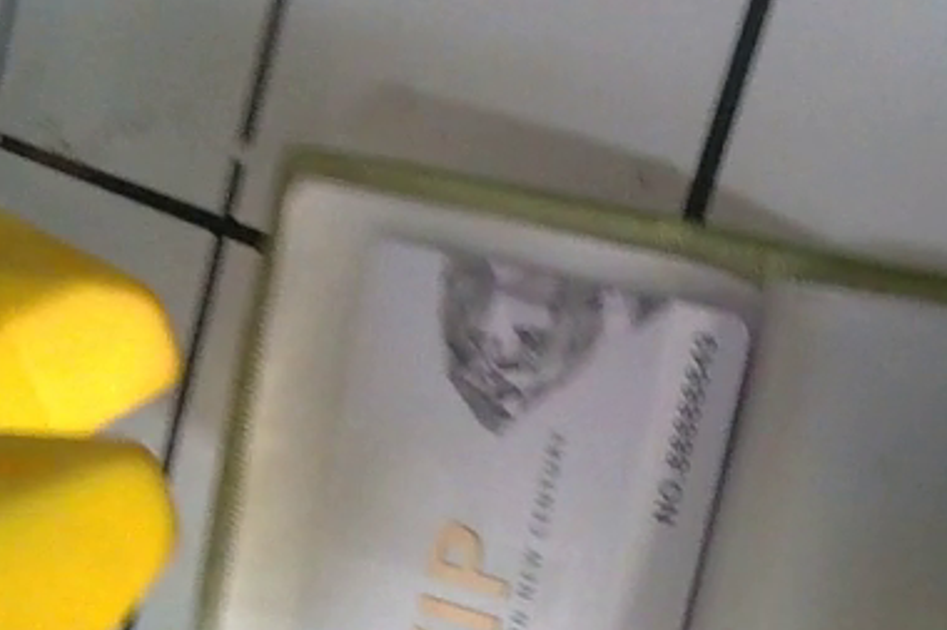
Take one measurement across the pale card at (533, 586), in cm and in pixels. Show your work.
Actual size ≈ 5.2 cm
Opposite edges: (321, 538), (678, 620)
Size in pixels = √((678 − 321)² + (620 − 538)²) = 366 px
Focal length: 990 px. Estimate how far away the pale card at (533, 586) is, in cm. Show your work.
Depth = focal length × actual size ÷ size in pixels = 990 × 5.2 ÷ 366 = 14.1 cm
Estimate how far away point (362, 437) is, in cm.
13.8
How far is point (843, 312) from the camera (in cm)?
12.2
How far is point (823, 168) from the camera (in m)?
0.13
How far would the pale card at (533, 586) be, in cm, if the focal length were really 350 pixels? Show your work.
Depth = focal length × actual size ÷ size in pixels = 350 × 5.2 ÷ 366 = 5.0 cm
